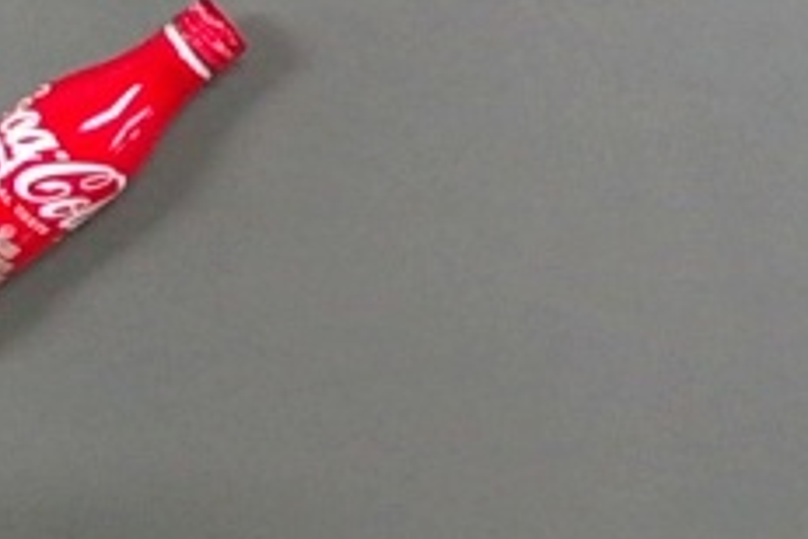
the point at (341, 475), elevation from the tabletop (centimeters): 0.0
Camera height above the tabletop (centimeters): 57.3
